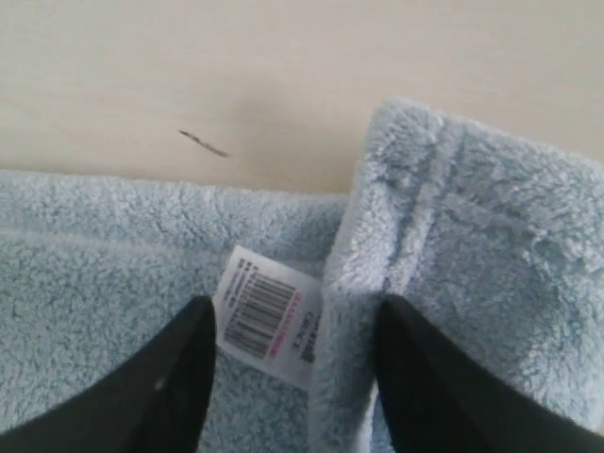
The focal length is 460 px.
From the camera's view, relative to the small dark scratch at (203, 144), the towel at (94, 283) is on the left.
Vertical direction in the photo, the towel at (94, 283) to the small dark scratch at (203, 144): up.
